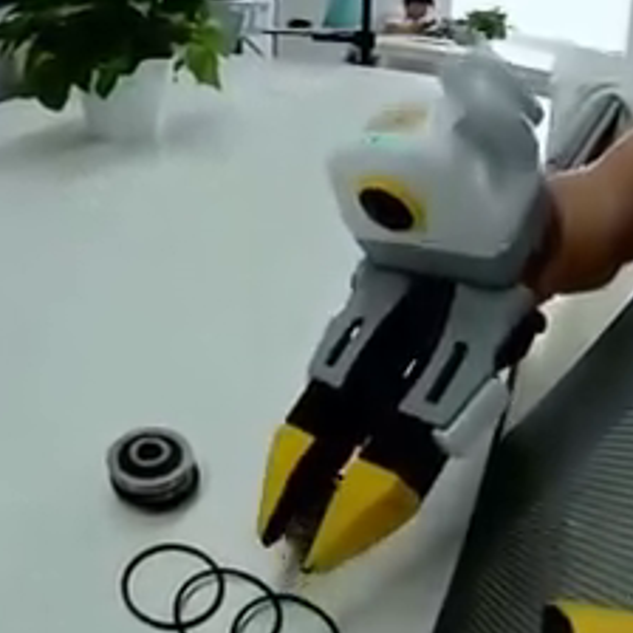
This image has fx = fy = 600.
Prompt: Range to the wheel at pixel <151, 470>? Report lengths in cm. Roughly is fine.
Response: 27

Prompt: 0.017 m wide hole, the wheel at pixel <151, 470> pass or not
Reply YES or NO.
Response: NO

